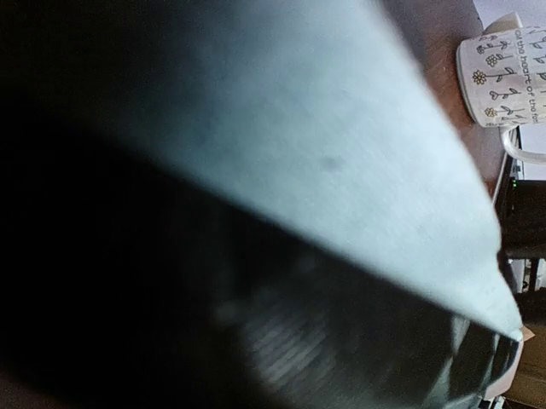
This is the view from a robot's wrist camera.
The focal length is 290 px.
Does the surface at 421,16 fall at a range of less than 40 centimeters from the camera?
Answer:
Yes
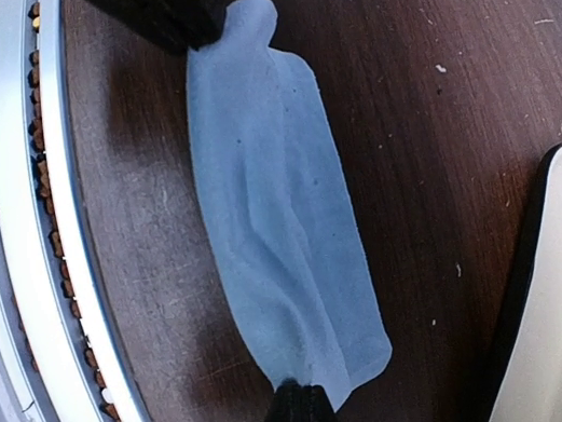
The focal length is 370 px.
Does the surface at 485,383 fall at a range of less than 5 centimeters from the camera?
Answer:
No
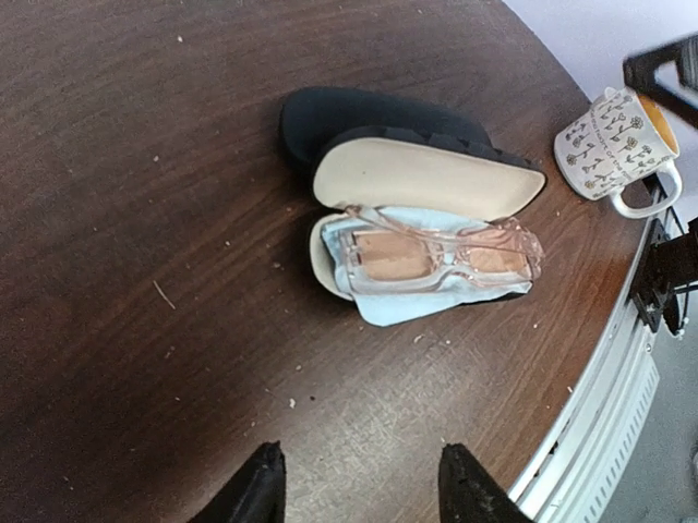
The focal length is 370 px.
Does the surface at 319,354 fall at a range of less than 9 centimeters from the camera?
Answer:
No
